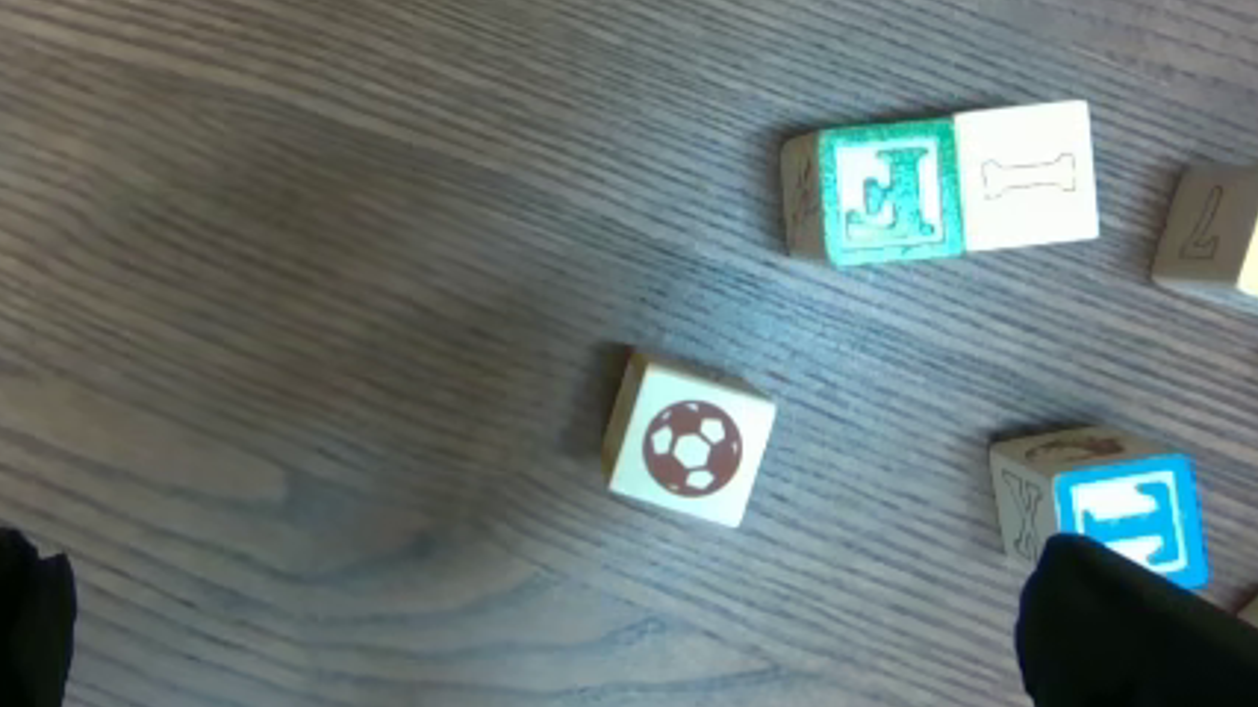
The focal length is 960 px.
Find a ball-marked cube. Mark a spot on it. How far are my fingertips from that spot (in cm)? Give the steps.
Where the fingertips would meet: at (499, 590), depth ~ 9.5 cm
Ball-marked cube: at (687, 437), depth ~ 21.1 cm
Ahead = object depth - fingertip depth = 21.1 - 9.5 = 11.6 cm
Right of the fingertips ~ 4.0 cm
Down from the fingertips ~ 0.7 cm
Total distance = sqrt(ahead**2 + right**2 + down**2) = sqrt(11.6**2 + 4.0**2 + 0.7**2) = 12.3 cm
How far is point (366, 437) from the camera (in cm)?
24.2
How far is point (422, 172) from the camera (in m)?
0.241
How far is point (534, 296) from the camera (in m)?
0.241
